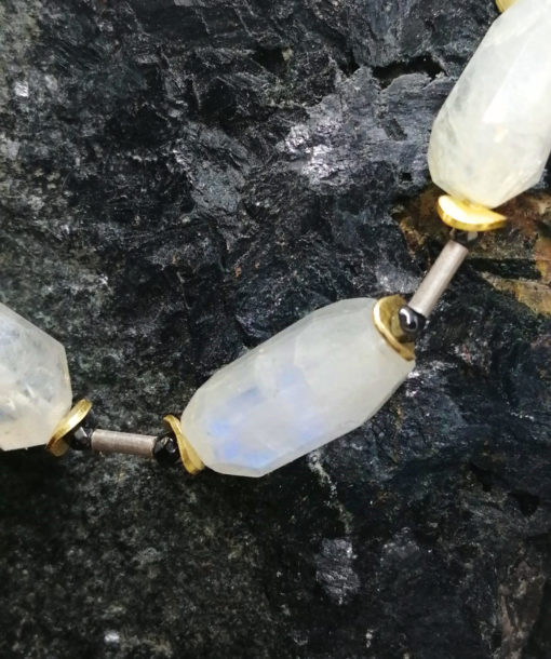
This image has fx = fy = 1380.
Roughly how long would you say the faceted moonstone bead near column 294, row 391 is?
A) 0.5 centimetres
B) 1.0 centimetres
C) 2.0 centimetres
C
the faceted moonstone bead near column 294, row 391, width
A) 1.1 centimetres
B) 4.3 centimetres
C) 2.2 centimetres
A
